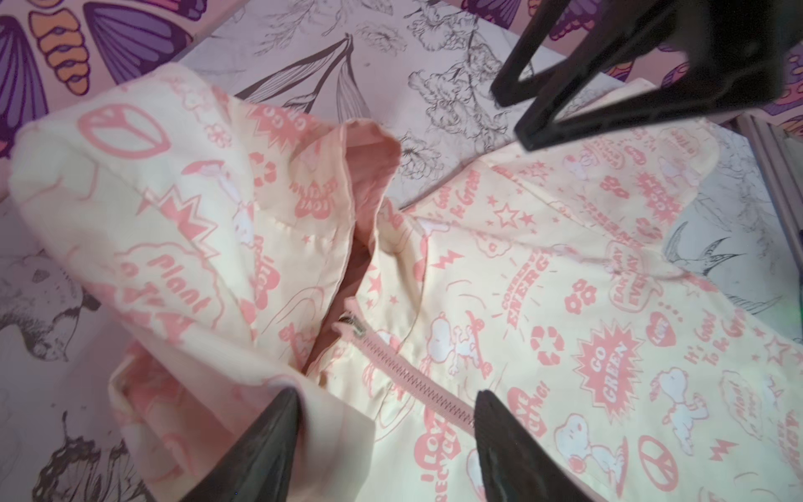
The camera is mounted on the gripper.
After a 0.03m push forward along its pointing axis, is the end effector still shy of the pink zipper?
yes
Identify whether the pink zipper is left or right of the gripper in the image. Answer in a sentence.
To bring the tool in line with the pink zipper, nudge it right.
